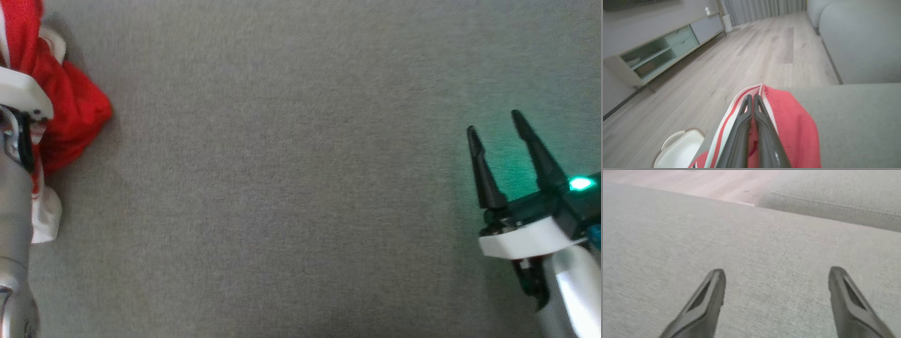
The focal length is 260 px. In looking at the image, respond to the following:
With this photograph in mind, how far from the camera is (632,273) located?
215 millimetres

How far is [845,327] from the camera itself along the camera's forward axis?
0.267 ft

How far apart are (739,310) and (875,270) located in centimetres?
12.2

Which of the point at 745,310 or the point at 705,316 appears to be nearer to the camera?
the point at 705,316

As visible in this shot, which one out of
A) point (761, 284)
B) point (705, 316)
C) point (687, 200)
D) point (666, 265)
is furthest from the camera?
point (687, 200)

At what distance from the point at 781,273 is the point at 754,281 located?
2.5 cm

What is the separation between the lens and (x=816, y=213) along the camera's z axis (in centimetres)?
47.4

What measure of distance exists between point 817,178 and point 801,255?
13.04 inches

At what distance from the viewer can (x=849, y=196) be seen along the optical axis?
46.1cm

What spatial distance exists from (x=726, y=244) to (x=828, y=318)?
12.3 centimetres

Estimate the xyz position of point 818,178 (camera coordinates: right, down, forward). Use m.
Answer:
(0.135, -0.153, 0.512)

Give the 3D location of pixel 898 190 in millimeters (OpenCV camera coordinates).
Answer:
(267, -116, 449)

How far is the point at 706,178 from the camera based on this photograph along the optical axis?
1657 millimetres

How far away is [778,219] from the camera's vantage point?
31.6 centimetres

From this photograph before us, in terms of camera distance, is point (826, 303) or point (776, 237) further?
point (776, 237)

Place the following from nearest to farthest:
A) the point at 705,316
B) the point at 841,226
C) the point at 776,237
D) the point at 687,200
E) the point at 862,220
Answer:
1. the point at 705,316
2. the point at 776,237
3. the point at 841,226
4. the point at 687,200
5. the point at 862,220

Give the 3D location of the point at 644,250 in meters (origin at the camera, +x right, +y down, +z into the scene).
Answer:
(-0.097, -0.003, 0.242)

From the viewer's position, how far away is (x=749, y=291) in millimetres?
191

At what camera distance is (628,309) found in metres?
0.18

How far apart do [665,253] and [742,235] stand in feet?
0.25

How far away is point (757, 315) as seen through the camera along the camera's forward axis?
172 mm

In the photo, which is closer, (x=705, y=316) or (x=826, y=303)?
(x=705, y=316)
